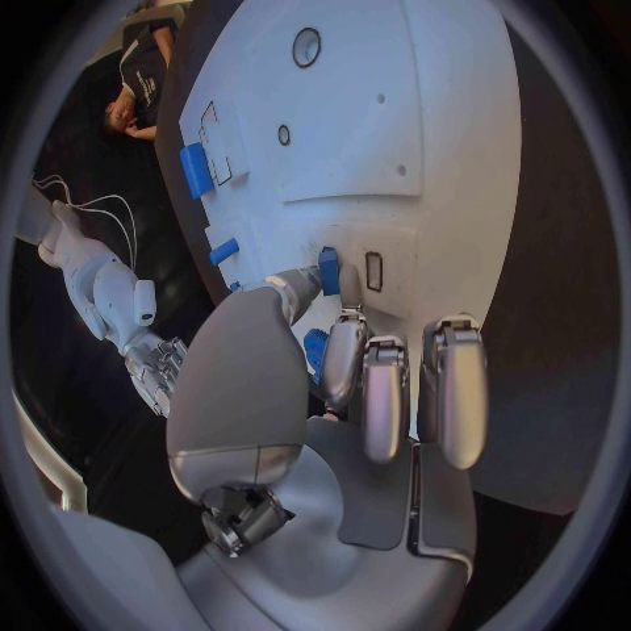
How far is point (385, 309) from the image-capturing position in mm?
127

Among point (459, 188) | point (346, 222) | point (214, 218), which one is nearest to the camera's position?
point (459, 188)

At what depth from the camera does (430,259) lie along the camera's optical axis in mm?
94

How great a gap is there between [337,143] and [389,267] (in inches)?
2.74

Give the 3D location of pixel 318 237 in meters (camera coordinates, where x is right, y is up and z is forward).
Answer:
(0.000, 0.049, 0.133)

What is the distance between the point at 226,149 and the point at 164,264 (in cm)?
95.5

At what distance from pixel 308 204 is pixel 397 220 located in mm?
70

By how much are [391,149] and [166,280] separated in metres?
1.12

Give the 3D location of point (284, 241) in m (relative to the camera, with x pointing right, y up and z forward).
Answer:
(-0.032, 0.058, 0.164)

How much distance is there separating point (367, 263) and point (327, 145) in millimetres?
67

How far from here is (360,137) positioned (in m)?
0.08

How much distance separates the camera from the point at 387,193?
8.4 cm

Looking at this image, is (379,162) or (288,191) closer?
(379,162)

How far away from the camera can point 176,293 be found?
0.80 meters

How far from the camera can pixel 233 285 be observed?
10.61 inches

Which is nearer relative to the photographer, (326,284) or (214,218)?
(326,284)

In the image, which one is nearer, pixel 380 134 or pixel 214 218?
pixel 380 134

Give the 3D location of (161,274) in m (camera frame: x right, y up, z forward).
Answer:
(-0.862, 0.185, 0.739)

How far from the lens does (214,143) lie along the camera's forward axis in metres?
0.13

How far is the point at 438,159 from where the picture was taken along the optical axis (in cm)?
6.4

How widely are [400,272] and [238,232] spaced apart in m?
0.19

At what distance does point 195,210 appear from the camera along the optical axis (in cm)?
29.6

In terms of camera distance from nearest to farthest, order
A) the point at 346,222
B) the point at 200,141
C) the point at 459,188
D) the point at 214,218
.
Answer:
the point at 459,188 → the point at 346,222 → the point at 200,141 → the point at 214,218
